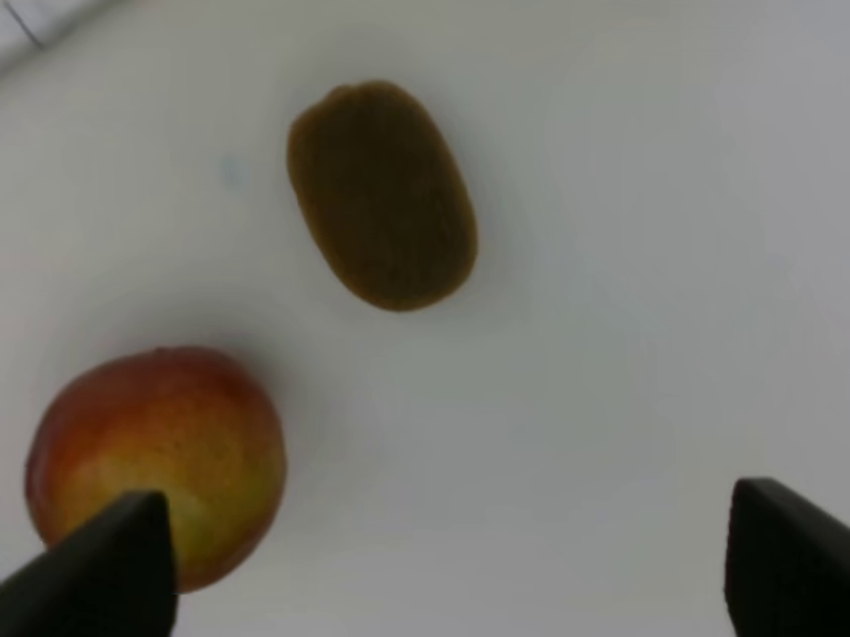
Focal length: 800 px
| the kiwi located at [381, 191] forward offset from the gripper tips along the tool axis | 15.8 centimetres. |
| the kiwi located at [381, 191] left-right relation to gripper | Left. |
